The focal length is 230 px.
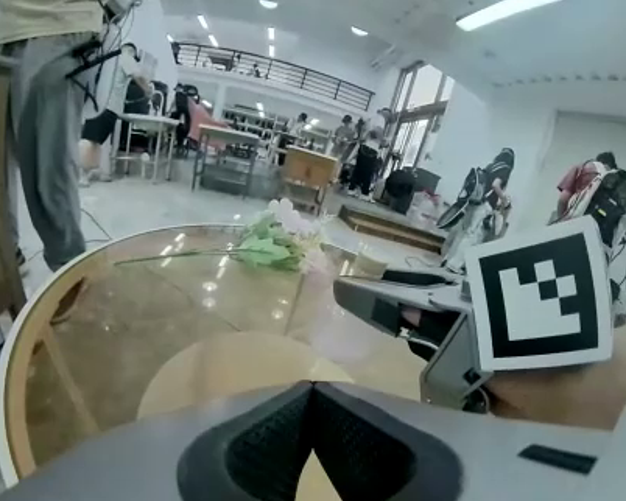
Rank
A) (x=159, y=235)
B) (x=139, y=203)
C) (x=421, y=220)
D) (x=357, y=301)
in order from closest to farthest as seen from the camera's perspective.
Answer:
(x=357, y=301), (x=159, y=235), (x=139, y=203), (x=421, y=220)

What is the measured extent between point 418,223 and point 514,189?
147.5 cm

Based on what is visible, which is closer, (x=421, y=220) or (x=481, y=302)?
(x=481, y=302)

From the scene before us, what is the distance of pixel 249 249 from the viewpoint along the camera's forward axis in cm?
33.0

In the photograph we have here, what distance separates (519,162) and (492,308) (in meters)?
3.938

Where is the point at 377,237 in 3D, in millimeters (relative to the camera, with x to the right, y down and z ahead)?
(813, -171, 2912)

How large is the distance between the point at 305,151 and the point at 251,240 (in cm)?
258.7

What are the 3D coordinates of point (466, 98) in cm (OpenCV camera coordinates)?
(277.7, -280.6, 348.3)

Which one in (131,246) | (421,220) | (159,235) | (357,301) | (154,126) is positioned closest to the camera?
(357,301)

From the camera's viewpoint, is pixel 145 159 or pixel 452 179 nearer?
pixel 145 159

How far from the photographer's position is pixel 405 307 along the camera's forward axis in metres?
0.148

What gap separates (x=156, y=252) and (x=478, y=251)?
0.411 meters

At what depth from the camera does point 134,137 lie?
8.129 ft

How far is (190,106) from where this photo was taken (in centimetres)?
286.3

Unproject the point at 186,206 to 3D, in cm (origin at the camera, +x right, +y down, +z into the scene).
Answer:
(-115.1, -41.6, 198.1)

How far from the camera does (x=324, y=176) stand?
9.169ft

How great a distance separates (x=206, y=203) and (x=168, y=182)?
88.4cm

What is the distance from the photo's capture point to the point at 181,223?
5.247ft

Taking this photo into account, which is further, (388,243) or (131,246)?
(388,243)

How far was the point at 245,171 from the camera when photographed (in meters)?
2.935

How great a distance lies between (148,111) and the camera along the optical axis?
7.678 ft

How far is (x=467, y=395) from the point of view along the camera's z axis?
0.112 metres

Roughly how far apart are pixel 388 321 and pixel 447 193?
4369 millimetres
